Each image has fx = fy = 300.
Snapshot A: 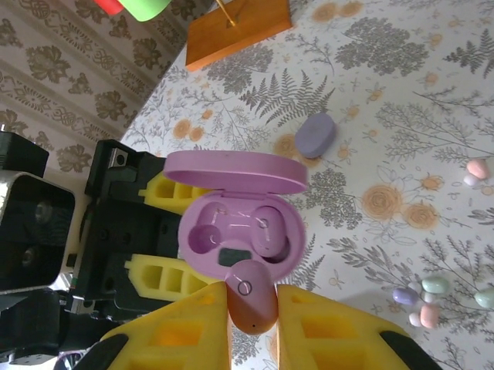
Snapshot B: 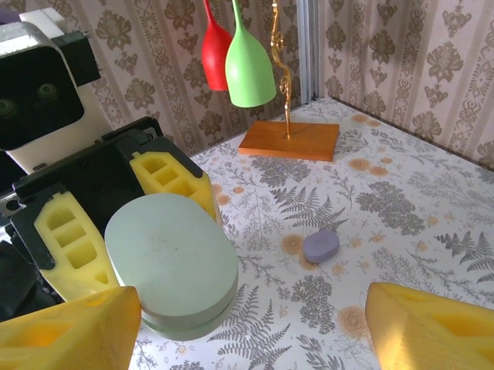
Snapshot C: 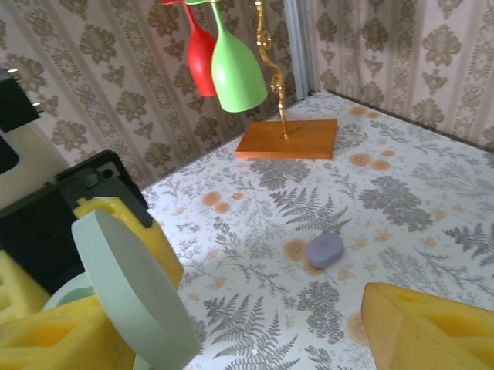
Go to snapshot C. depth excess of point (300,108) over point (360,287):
15.0 inches
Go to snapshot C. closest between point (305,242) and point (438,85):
point (305,242)
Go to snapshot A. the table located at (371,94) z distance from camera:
15.4 inches
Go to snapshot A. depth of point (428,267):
11.6 inches
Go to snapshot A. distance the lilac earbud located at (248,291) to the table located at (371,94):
14.8 inches
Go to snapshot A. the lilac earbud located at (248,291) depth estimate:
3.3 inches
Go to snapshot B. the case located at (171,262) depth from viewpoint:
4.1 inches
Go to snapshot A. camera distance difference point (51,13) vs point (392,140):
6.6 inches
